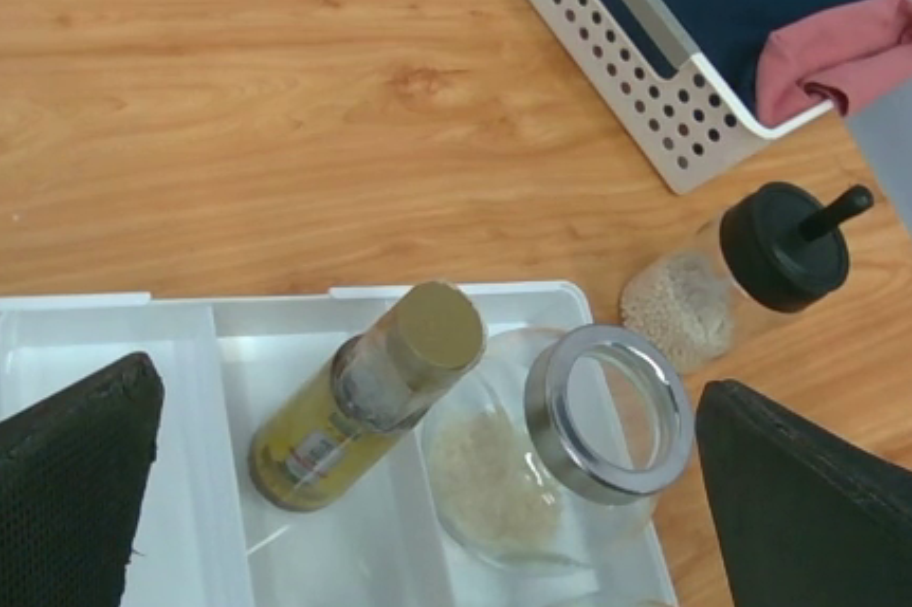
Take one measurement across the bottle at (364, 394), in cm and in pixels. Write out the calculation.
Actual span ~ 3.5 cm
Edge pixels: (331, 361), (404, 434)
Apparent span = sqrt((404 - 331)**2 + (434 - 361)**2) = 103 px
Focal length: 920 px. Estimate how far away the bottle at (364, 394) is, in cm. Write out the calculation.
Distance = focal length * actual span / apparent span = 920 * 3.5 / 103 = 31.3 cm
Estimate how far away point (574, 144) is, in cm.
56.3
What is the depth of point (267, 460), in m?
0.362
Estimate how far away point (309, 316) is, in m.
0.410
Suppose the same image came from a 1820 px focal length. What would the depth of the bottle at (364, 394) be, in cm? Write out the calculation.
Distance = focal length * actual span / apparent span = 1820 * 3.5 / 103 = 61.8 cm
